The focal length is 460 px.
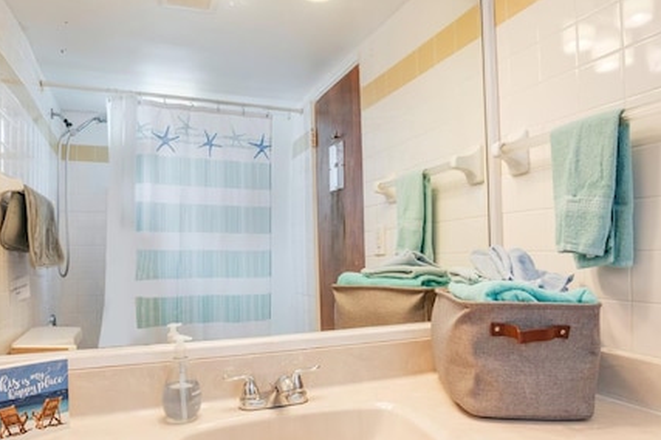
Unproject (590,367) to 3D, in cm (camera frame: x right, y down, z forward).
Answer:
(48, 27, 83)

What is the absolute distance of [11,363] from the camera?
2.65ft

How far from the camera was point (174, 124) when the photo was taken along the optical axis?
124 centimetres

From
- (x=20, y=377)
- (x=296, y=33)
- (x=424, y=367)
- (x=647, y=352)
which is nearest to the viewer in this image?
(x=20, y=377)

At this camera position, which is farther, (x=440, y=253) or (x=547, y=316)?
(x=440, y=253)

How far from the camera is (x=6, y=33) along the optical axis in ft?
3.45

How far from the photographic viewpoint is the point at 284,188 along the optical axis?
1.38m

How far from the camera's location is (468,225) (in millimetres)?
1356

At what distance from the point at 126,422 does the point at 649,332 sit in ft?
3.44

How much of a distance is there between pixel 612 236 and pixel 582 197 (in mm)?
96

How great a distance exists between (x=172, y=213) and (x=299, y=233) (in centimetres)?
36

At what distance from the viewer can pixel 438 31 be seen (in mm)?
1420

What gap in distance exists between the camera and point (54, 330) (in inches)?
38.1

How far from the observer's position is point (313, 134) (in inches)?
55.1

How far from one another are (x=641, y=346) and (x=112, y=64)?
1.36 meters

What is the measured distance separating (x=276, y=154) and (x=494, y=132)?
64cm

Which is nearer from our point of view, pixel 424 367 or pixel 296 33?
pixel 424 367

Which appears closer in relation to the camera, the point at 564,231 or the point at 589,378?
the point at 589,378

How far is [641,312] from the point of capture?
93 cm

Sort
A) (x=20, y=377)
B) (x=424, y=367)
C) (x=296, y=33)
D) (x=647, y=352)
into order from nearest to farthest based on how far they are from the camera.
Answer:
1. (x=20, y=377)
2. (x=647, y=352)
3. (x=424, y=367)
4. (x=296, y=33)

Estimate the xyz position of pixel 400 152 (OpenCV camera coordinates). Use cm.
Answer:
(22, -20, 144)

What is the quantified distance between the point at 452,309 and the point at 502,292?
0.10 metres

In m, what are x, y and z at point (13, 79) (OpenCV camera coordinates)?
(-0.72, -0.31, 1.06)
